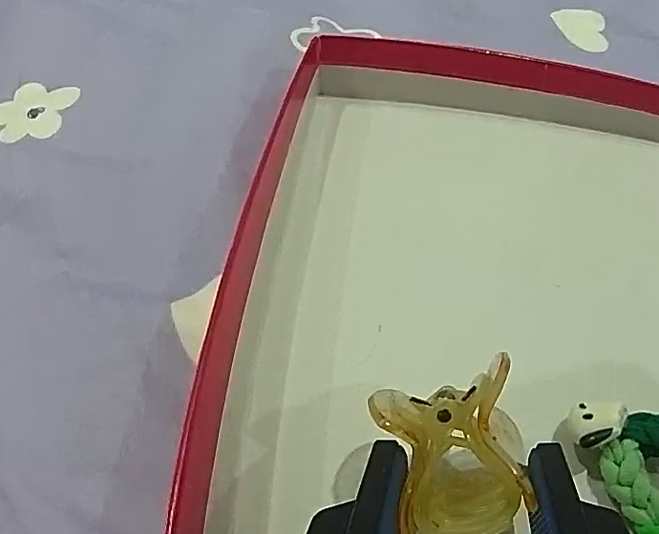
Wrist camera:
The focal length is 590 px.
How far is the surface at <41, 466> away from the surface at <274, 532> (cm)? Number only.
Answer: 6.8
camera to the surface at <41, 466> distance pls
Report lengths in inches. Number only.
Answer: 5.5
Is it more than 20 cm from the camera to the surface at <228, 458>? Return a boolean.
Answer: False
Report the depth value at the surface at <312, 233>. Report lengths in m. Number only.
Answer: 0.194
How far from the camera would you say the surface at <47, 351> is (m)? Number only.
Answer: 0.164
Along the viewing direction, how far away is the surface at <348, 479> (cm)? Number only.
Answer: 13.8
